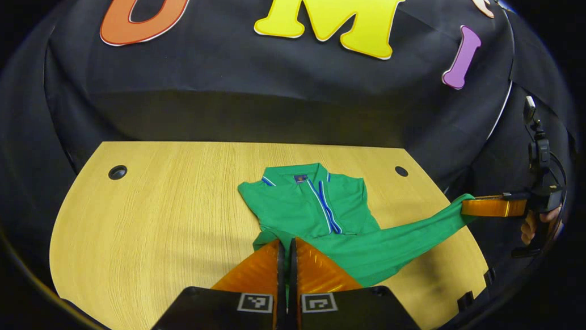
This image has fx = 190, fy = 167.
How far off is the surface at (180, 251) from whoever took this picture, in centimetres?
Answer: 19.6 centimetres
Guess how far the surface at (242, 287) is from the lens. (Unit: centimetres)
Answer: 6.8 centimetres
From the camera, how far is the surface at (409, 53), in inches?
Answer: 10.6 inches
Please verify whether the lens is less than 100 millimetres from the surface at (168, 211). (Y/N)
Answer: N
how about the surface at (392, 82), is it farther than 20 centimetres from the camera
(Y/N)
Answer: Y
